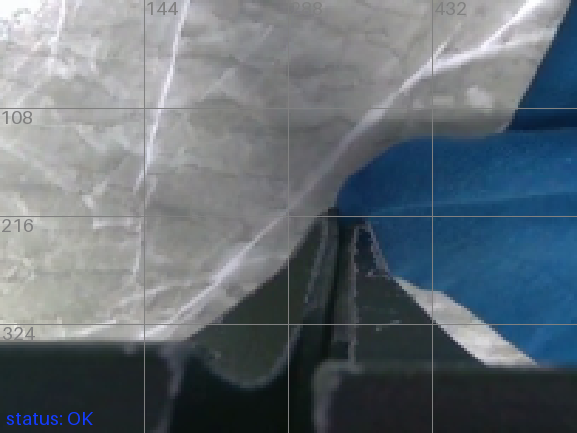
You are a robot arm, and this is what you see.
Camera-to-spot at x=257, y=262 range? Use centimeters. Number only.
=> 17.6
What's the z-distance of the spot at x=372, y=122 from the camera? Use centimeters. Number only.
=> 16.0
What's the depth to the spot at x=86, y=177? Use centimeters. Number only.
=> 15.4
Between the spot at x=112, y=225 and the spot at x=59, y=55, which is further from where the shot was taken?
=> spot at x=112, y=225
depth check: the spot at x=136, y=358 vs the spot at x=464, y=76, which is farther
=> spot at x=464, y=76
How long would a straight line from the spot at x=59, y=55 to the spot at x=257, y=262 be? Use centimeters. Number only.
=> 6.9
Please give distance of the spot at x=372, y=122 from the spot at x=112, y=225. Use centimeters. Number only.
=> 6.6
